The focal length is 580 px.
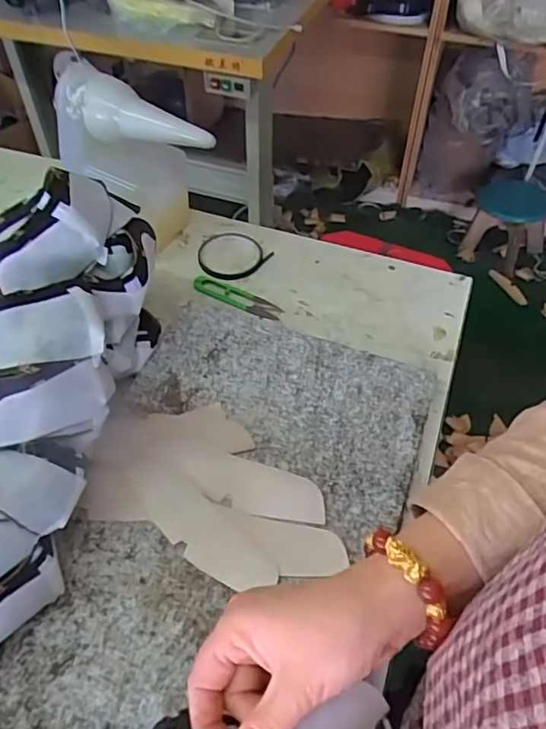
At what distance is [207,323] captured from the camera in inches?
26.07

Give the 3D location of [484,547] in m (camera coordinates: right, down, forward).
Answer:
(0.106, 0.092, 0.289)

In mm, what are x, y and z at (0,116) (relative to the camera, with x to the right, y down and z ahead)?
(-1065, -967, 2255)

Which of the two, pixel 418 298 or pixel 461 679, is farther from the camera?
pixel 418 298

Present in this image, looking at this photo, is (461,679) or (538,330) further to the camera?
(538,330)

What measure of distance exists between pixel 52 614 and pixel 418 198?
1.795m

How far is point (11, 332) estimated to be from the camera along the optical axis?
1.299 feet

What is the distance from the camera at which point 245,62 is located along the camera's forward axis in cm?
115.8

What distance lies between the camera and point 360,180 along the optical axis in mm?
1922

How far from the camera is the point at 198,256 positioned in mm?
765

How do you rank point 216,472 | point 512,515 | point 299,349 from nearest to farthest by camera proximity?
point 512,515 → point 216,472 → point 299,349

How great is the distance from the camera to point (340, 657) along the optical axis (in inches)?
10.82

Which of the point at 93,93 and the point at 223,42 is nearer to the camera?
the point at 93,93

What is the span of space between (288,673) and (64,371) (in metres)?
0.249

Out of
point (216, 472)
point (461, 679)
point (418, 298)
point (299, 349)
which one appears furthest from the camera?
point (418, 298)

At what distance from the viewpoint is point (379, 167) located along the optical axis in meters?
1.952

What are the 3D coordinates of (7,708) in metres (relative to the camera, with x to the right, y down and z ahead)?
(-0.193, 0.251, 0.420)

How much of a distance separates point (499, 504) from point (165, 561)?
11.80 inches

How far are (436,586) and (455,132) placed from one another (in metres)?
1.735

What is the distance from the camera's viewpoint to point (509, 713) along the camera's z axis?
18.7 centimetres

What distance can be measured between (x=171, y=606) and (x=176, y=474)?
116 millimetres

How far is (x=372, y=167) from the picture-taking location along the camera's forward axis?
6.340 ft

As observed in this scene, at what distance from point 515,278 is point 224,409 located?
1486 mm
